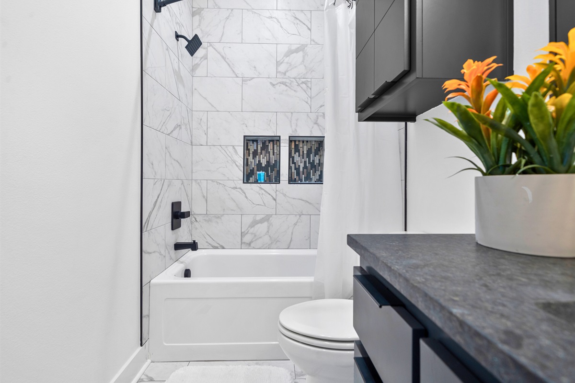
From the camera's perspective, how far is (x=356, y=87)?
160cm

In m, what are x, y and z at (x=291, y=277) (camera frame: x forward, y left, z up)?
(1.95, -0.02, -0.52)

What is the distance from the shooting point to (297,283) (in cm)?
193

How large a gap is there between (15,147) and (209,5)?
2386mm

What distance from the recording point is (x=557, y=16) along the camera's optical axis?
2.77 ft

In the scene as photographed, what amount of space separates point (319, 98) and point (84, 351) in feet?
7.82

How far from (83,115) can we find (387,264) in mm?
1222

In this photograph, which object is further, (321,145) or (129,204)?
(321,145)

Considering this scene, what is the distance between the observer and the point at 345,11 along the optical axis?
1889 mm

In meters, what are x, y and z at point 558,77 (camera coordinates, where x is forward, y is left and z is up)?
(0.57, -0.47, 0.20)

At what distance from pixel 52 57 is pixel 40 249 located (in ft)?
2.01

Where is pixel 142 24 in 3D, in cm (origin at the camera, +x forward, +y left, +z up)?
(179, 79, 92)

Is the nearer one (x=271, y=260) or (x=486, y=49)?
(x=486, y=49)

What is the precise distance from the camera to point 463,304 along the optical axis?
351mm

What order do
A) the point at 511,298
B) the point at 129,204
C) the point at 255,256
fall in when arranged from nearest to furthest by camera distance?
the point at 511,298 < the point at 129,204 < the point at 255,256

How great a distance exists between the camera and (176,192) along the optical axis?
93.7 inches

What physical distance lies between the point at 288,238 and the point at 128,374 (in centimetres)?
153

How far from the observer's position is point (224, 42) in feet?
9.18

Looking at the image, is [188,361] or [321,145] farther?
[321,145]

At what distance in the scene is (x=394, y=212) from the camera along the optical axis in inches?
75.2

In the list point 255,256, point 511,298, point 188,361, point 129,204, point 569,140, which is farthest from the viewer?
point 255,256

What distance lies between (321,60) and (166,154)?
1.58 m

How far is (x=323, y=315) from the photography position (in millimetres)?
1487
